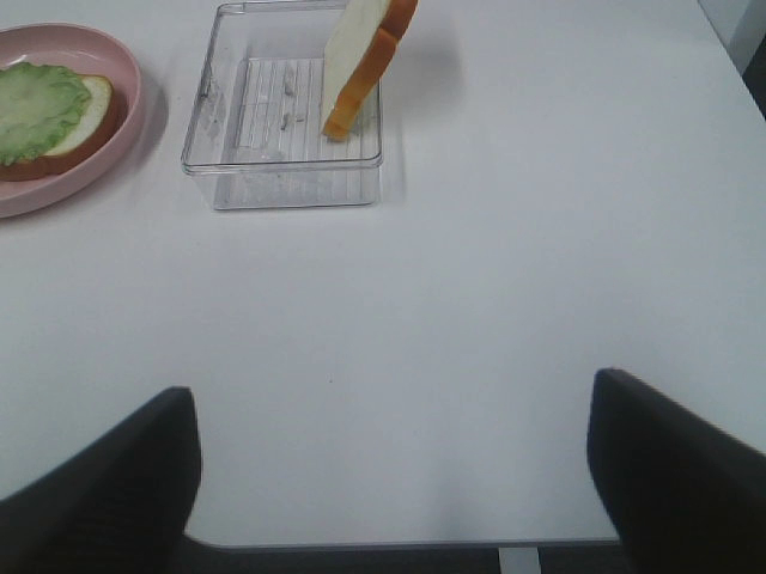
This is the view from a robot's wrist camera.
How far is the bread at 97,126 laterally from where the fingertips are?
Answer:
Left: 20.6 cm
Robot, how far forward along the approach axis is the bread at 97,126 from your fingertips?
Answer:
36.2 cm
